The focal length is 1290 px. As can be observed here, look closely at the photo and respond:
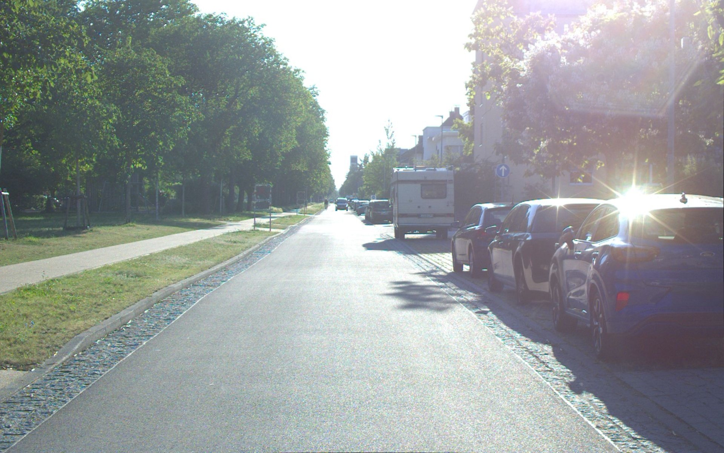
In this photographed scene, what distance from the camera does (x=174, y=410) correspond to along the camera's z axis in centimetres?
922

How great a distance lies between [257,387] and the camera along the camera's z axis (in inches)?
403

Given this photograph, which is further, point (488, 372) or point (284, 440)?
point (488, 372)

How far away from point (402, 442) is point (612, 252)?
4.71 metres

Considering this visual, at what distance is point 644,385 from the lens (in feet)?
35.6

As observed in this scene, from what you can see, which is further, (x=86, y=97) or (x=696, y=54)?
(x=86, y=97)

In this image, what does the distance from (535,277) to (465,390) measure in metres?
7.51

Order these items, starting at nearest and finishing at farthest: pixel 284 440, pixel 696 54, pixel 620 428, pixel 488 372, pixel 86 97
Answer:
pixel 284 440 < pixel 620 428 < pixel 488 372 < pixel 696 54 < pixel 86 97

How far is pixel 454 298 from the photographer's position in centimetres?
1948

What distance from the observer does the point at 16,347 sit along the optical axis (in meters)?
12.6

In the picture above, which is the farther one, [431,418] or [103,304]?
[103,304]

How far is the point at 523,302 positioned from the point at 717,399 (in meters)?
8.60

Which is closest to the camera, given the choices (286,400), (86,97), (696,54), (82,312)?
(286,400)

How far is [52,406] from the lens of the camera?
9.62 metres

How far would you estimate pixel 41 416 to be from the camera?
9.25 meters

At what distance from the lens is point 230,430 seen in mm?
8440

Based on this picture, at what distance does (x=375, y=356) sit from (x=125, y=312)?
4.63m

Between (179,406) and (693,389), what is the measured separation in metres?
4.18

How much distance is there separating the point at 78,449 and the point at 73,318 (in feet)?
24.7

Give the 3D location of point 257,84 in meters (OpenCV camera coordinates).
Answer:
(-6.32, -8.42, 79.78)

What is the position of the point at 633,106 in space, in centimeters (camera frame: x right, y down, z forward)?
(609, -255, 2868)

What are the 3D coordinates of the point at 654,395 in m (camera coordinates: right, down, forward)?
(2.36, 1.39, 10.38)

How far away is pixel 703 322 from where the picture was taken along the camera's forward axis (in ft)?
37.3
